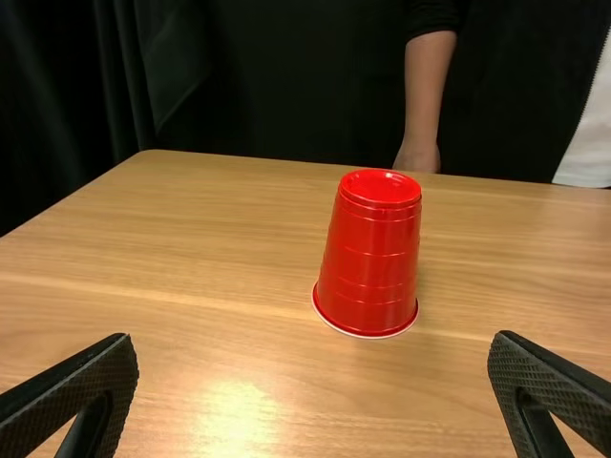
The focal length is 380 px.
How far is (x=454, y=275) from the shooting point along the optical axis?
37.0 cm

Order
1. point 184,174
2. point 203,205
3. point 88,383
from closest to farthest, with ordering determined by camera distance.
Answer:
point 88,383 < point 203,205 < point 184,174

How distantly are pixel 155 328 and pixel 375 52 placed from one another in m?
0.55

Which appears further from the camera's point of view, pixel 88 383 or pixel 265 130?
pixel 265 130

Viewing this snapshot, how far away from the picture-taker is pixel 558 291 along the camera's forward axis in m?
0.35

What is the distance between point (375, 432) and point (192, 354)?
0.461ft

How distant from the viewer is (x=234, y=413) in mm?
238

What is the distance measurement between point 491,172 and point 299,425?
56.6 centimetres

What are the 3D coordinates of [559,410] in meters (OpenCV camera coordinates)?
(0.041, 0.030, 0.061)

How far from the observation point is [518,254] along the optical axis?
407 mm

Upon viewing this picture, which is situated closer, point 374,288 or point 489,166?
point 374,288

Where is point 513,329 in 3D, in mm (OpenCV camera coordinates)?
(171, 86, 310)

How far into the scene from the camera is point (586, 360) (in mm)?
285

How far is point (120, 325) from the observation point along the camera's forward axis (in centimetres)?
29.8

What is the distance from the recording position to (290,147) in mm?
717

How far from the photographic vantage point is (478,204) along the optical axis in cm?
50.8

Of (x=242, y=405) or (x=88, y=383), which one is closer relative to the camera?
(x=88, y=383)

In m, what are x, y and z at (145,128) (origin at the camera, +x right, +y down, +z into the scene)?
(-0.321, -0.195, 0.730)

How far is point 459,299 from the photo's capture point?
13.42 inches

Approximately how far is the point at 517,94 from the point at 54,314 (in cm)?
66.3

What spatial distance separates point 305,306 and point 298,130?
0.45 meters

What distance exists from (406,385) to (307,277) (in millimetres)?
137

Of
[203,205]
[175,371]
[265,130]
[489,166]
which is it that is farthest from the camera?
[265,130]
